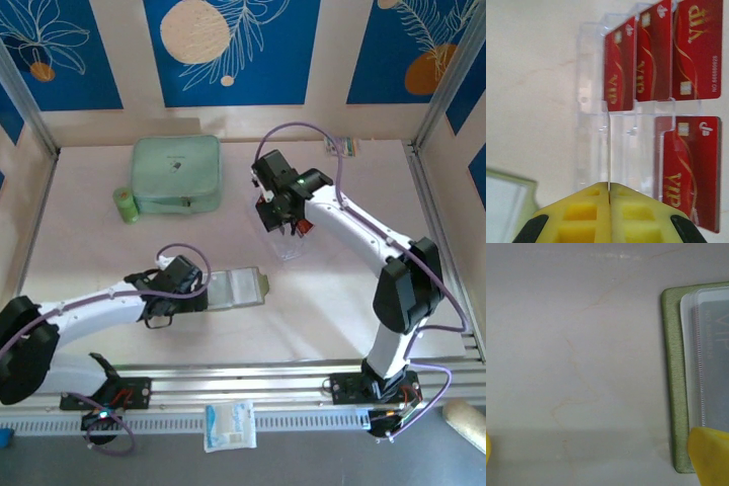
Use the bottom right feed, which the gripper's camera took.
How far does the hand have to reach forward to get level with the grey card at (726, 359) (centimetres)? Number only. 3.0
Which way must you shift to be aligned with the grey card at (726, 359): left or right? right
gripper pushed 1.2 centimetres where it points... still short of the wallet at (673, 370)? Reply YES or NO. YES
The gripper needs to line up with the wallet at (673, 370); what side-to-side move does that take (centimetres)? right by 4.7
